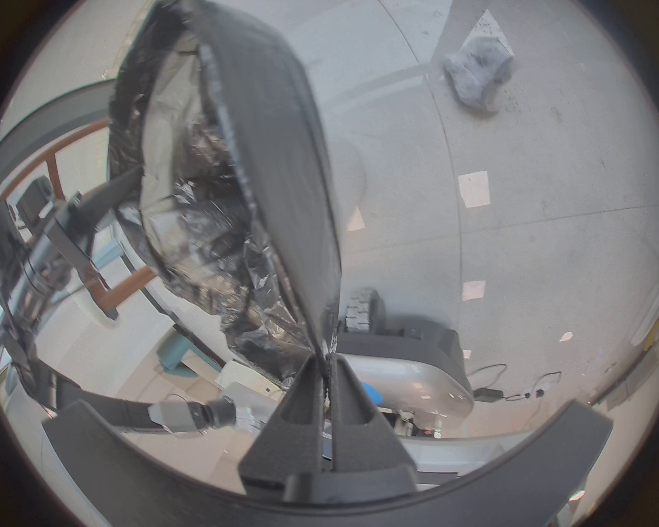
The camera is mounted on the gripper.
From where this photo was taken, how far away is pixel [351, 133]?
0.277 metres

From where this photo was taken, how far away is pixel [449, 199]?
0.283 metres

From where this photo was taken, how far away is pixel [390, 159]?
0.282 metres

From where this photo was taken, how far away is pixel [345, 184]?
0.337 metres

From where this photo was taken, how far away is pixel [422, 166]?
0.270 metres

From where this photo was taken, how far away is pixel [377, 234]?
0.377 metres

